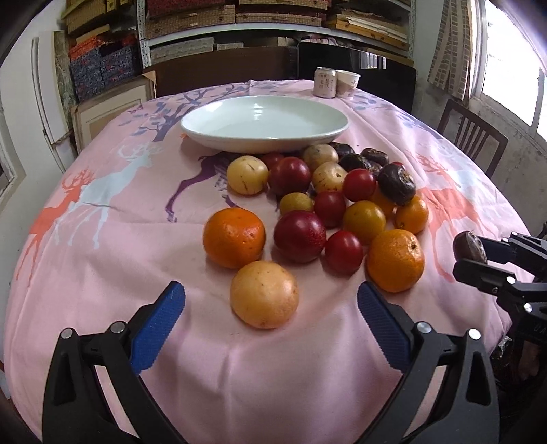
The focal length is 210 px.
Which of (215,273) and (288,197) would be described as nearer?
(215,273)

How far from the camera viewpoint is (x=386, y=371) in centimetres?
8.9

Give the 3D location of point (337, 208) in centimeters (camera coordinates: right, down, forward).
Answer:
(5.6, -1.4, 16.9)

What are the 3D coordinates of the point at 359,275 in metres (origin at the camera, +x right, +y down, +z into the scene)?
(0.065, 0.037, 0.140)

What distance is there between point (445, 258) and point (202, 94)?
26.86 inches

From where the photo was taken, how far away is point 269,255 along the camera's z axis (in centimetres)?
16.3

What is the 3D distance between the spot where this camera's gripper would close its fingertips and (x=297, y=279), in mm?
27

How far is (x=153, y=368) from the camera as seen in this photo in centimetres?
9.4

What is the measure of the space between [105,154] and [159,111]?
23.6 centimetres

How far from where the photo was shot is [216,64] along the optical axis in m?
0.931

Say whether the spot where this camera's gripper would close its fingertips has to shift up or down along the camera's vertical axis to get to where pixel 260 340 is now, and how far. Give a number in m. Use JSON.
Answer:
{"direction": "down", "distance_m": 0.036}

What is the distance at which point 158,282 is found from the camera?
0.452 ft

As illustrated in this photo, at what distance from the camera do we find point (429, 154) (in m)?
0.297

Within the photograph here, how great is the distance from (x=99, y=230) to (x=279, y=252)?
0.188 meters

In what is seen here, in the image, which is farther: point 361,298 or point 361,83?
point 361,83

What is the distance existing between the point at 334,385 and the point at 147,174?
0.293 m

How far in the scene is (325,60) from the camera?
89.29 inches

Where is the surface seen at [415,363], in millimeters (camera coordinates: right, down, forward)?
(46, 44, 44)

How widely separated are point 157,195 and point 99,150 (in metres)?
0.269

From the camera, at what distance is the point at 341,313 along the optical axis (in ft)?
0.389

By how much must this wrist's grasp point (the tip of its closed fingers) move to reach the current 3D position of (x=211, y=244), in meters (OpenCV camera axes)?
(-0.038, -0.022, 0.004)

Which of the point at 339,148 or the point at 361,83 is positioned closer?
the point at 339,148

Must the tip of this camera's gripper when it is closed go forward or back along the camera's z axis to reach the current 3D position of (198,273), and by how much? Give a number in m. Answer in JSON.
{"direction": "forward", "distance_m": 0.019}

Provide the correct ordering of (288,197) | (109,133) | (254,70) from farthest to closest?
(254,70)
(109,133)
(288,197)

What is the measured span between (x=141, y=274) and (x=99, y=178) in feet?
0.705

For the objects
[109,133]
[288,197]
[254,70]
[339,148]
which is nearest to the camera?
[288,197]

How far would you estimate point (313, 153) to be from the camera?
0.211 meters
